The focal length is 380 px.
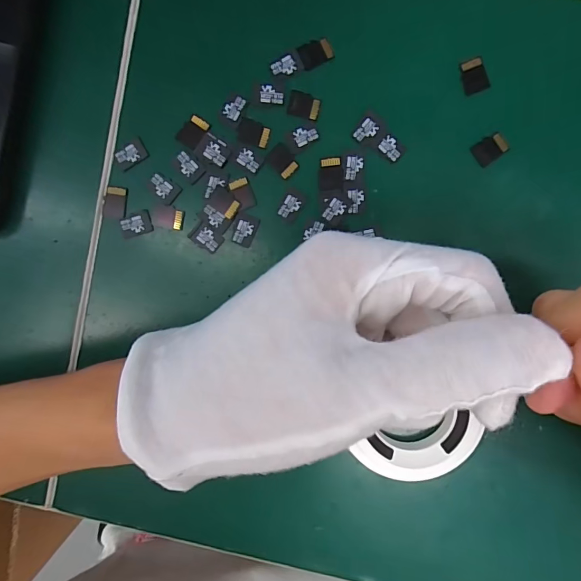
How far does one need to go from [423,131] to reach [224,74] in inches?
3.78

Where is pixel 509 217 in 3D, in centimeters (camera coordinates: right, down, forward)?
(10.3, -3.4, 17.9)

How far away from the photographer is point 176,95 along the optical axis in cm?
17.7

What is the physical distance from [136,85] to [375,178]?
4.72 inches

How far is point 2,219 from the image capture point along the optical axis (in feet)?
0.614

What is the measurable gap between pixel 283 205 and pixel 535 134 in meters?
0.120

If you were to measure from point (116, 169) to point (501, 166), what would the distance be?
0.181 meters

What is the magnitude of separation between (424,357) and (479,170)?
4.66 inches

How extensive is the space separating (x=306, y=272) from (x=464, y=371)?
0.168 feet

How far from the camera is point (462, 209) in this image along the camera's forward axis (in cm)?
17.9

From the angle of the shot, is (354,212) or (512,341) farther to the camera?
(354,212)

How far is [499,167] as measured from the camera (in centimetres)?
17.8

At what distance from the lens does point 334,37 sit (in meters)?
0.175

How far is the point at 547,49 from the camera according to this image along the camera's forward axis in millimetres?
174

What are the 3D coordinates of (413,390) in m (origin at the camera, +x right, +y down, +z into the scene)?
(0.032, 0.026, 0.098)

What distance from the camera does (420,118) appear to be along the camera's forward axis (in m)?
0.176

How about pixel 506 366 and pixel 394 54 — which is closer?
pixel 506 366

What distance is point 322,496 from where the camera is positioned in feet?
0.993

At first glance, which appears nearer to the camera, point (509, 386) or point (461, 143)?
point (509, 386)

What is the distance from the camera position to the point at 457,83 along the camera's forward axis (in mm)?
175

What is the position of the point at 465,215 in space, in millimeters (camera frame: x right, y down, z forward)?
(82, -35, 180)
